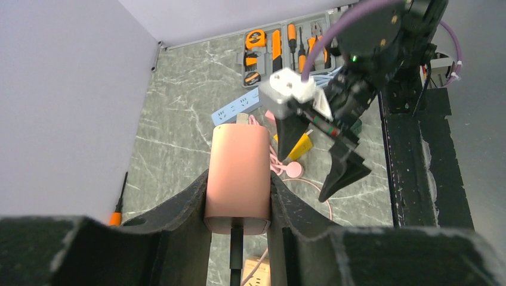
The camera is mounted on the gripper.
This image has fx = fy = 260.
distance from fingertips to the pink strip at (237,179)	1.6 in.
